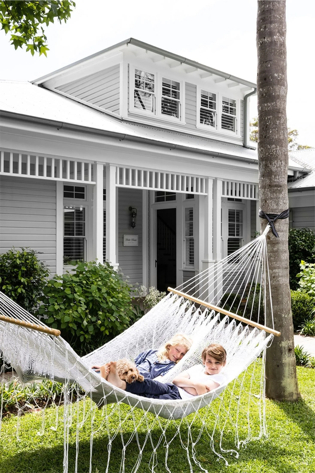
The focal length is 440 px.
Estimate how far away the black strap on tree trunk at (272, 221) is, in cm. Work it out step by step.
Opposite edges: (258, 215), (288, 215)
Physical size ≈ 26.5 cm
Size in pixels = 288 − 258 = 30 px
Distance = focal length × physical size / size in pixels = 440 × 26.5 / 30 = 388.7 cm
